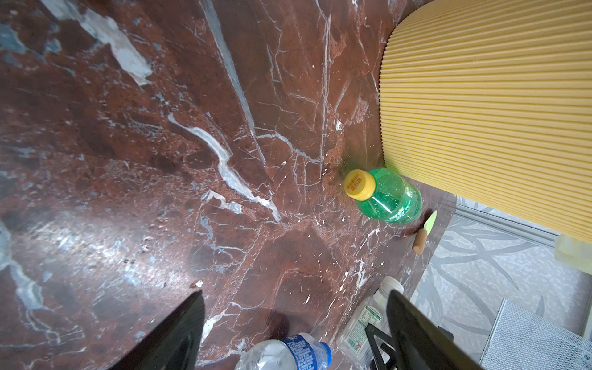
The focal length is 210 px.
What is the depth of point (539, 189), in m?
0.180
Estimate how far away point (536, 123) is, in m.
0.162
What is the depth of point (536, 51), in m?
0.153
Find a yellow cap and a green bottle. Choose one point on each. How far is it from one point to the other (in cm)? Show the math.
Yellow cap: at (360, 184), depth ≈ 21.9 cm
Green bottle: at (387, 198), depth ≈ 23.5 cm
Offset in the image plane ≈ 3.8 cm
Depth offset = 23.5 - 21.9 = 1.6 cm
Straight-line distance = sqrt(offset in the image plane^2 + depth offset^2) = sqrt(3.8^2 + 1.6^2) = 4.1 cm
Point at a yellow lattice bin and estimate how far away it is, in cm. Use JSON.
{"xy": [486, 72], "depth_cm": 17.6}
